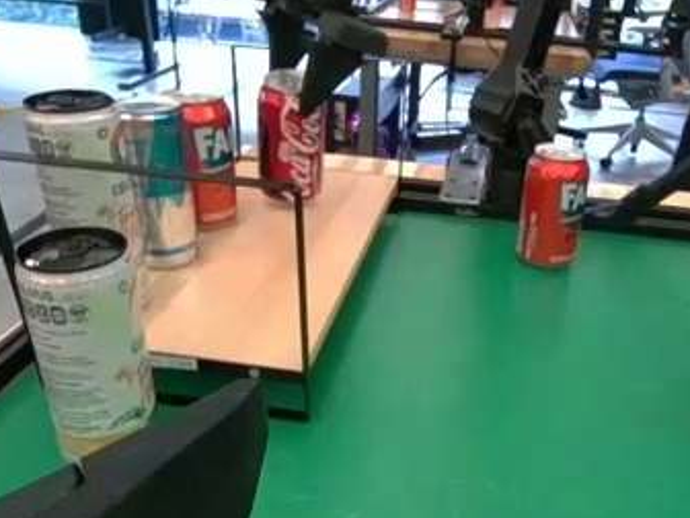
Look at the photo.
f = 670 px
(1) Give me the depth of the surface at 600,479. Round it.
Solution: 0.42 m
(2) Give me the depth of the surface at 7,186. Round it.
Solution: 2.64 m
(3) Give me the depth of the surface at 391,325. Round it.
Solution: 0.59 m
